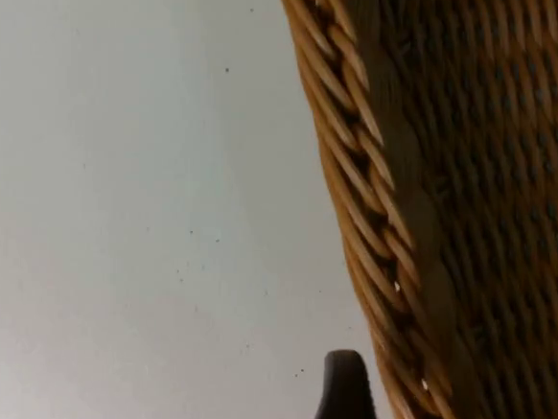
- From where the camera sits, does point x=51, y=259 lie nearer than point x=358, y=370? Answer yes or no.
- No
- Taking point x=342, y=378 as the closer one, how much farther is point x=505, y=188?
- 3.3 inches farther.
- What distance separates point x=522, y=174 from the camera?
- It's roughly 7.3 inches from the lens.
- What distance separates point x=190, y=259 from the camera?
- Estimated at 8.2 inches.
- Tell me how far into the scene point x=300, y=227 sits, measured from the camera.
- It's 8.0 inches away.
